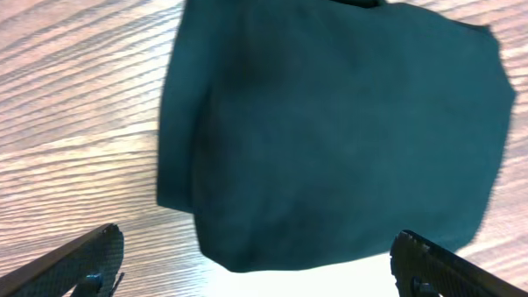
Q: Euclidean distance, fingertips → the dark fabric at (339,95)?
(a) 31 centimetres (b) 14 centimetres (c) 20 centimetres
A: b
